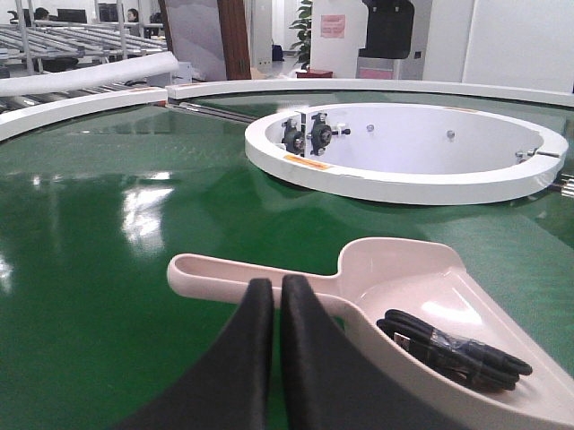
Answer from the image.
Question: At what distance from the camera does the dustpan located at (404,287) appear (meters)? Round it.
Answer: 0.43 meters.

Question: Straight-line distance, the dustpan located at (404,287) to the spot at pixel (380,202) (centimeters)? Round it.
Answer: 22 centimeters.

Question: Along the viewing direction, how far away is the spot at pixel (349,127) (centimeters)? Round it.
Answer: 114 centimeters.

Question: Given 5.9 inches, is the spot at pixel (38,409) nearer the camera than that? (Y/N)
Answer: N.

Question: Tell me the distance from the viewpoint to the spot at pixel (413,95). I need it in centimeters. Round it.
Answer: 156 centimeters.

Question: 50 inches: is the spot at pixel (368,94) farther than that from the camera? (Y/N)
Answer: Y.

